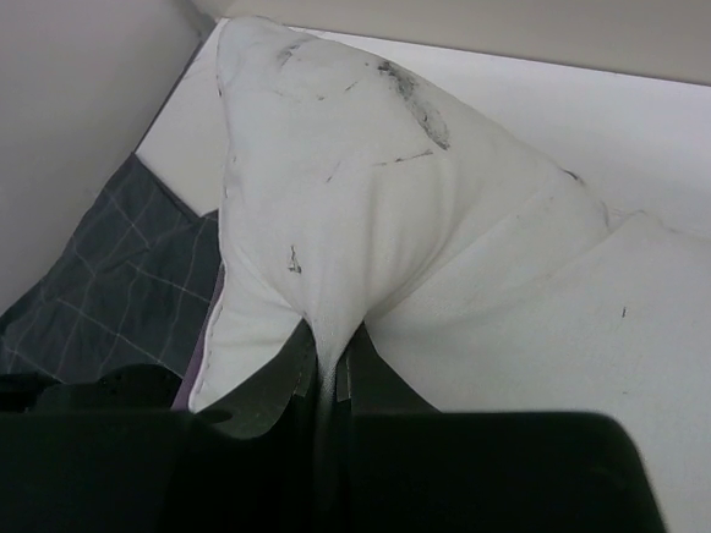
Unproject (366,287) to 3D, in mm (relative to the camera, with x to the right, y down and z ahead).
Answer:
(3, 6, 135)

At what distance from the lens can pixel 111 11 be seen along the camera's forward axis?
2.540 feet

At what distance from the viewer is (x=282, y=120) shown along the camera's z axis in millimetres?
160

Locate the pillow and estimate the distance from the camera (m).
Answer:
(362, 194), 0.141 m

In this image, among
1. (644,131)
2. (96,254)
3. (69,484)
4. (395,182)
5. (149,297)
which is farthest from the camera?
(96,254)

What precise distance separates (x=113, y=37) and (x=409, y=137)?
0.837m

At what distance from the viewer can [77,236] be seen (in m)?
0.778

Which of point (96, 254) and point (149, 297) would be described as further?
point (96, 254)

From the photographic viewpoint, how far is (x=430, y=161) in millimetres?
152

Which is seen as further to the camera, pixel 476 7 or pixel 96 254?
pixel 96 254

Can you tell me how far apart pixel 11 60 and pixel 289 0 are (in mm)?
422

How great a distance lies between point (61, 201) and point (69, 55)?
0.238 m

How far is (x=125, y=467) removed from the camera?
3.1 cm

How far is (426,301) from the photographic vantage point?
0.553 feet

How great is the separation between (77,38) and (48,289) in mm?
402

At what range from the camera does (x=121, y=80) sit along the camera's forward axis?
0.827 m

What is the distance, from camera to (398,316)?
0.161 metres

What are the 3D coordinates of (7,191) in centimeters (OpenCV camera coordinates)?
(-55.0, -11.9, 75.2)
